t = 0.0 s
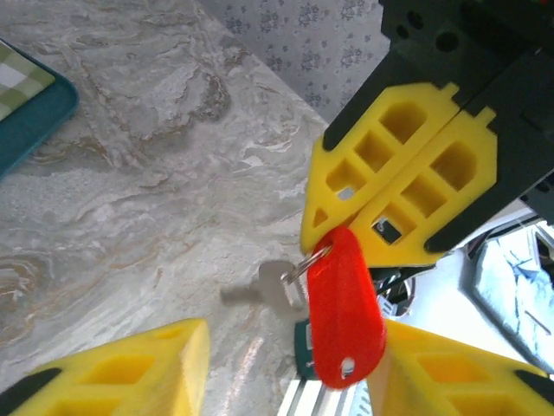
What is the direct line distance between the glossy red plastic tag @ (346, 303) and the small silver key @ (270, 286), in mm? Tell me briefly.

Around 370 mm.

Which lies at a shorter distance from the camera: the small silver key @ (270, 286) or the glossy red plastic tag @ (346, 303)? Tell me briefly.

The closer one is the glossy red plastic tag.

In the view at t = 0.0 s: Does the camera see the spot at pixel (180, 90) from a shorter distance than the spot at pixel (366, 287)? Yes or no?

No

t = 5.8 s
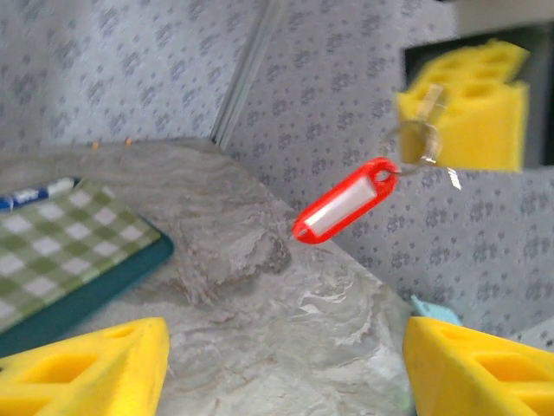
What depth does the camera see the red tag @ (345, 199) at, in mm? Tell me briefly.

About 132 mm from the camera.

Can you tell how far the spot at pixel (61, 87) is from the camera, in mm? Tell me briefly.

Looks like 580 mm.

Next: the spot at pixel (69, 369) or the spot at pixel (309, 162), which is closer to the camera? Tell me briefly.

The spot at pixel (69, 369) is in front.

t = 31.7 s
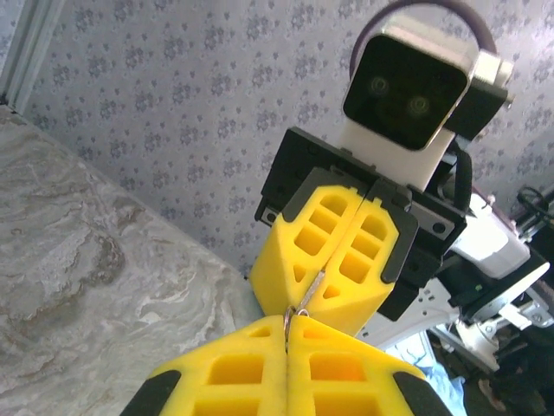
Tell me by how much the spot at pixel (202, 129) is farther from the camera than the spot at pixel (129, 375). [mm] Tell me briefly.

That's about 280 mm.

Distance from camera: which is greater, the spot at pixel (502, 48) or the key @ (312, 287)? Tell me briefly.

Farther: the spot at pixel (502, 48)

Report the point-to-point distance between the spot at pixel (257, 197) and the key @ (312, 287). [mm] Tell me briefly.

Looks like 662 mm.

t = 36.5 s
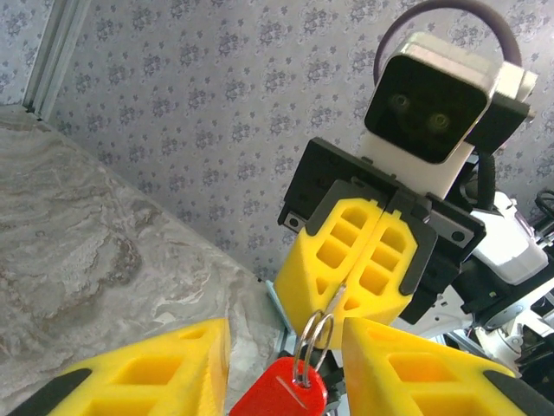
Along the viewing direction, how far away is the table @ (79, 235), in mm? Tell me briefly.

The depth is 566 mm.

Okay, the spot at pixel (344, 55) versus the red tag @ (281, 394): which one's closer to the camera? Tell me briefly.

The red tag @ (281, 394) is nearer.

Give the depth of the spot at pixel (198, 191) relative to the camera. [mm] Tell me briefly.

802 mm from the camera.

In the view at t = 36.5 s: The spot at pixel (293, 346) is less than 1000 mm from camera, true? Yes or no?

Yes

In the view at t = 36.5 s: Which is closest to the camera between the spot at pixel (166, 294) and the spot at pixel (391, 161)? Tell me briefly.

The spot at pixel (391, 161), it seems.

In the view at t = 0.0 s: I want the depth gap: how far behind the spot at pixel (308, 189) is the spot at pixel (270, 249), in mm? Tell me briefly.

364 mm.

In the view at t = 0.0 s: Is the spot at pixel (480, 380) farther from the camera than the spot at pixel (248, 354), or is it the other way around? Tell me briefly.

I'd go with the spot at pixel (248, 354).

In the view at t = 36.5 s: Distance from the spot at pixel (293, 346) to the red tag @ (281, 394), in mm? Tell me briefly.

Estimated: 607 mm.

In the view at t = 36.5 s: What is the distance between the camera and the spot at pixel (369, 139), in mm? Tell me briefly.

Maybe 184 mm.

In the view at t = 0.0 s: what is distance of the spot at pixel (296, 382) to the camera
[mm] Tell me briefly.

The camera is 401 mm from the spot at pixel (296, 382).

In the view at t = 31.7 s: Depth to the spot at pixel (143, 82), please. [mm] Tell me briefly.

Estimated at 705 mm.

